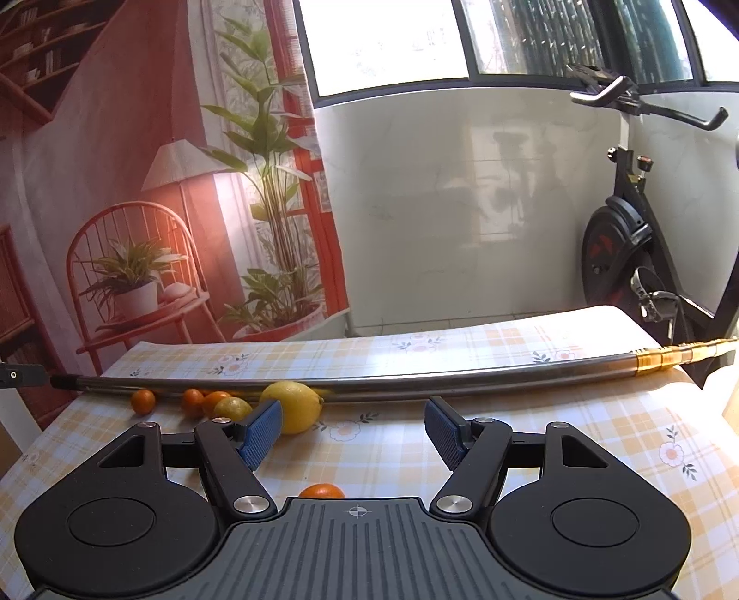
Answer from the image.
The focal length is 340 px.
Of the spot at pixel column 64, row 280 and the spot at pixel column 464, row 122, the camera is closer to the spot at pixel column 64, row 280.
The spot at pixel column 190, row 341 is at a depth of 0.999m.
As the crow flies, the spot at pixel column 464, row 122 to the spot at pixel column 147, row 331 is 1.340m.
The spot at pixel column 410, row 86 has a depth from the camera of 1.151m.
The depth of the spot at pixel column 147, row 331 is 0.908m.
The distance from the camera to the spot at pixel column 128, row 127 is 0.701m.
The spot at pixel column 580, row 205 appears at a camera distance of 1.162m.
Going straight from the spot at pixel column 580, row 205 to the spot at pixel column 64, row 280 covers 1.871m.
